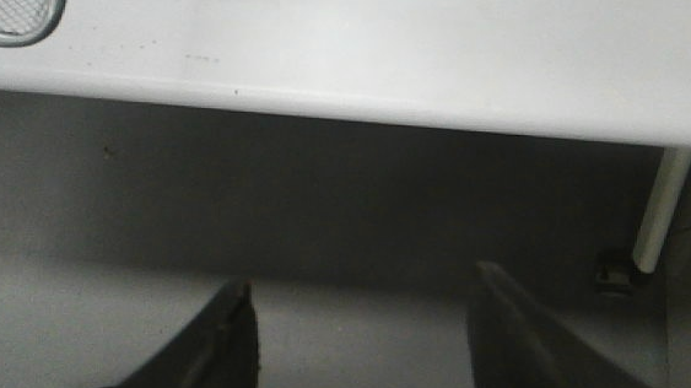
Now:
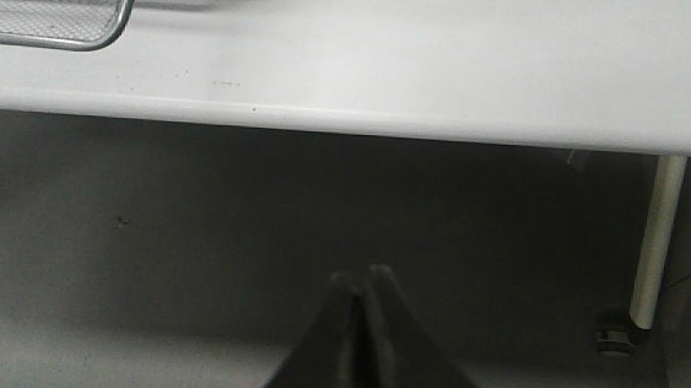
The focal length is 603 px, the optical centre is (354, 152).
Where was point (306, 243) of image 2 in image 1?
[301, 177]
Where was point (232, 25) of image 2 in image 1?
out of view
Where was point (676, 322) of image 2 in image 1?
[682, 269]
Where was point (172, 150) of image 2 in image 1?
hidden
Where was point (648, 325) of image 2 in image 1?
[651, 270]
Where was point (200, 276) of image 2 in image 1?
[192, 210]
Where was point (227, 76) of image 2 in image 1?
[203, 48]
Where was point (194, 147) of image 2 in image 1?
hidden
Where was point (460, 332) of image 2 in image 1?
[458, 269]
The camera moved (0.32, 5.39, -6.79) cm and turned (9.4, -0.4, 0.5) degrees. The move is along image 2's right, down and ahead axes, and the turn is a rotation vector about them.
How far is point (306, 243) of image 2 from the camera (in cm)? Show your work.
In image 1: (301, 177)
Lens distortion: small
Corrected for the turn = (301, 177) rotated by (-9.4, 0.4, -0.5) degrees = (305, 278)
Shift in y = 278 - 243 = 35 px
Pixels from centre = 278 - 152 = 126 px
Depth = (focal length × move down - pixels from centre × move ahead) / shift = (603 × 5.39 - 126 × (-6.79)) / 35 = (3250.17 - (-855.54)) / 35 = 4105.71 / 35 = 117.3 cm
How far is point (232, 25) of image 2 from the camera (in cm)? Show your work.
In image 1: out of view, so can't triangulate
Depth by eye ≈ 45.8 cm
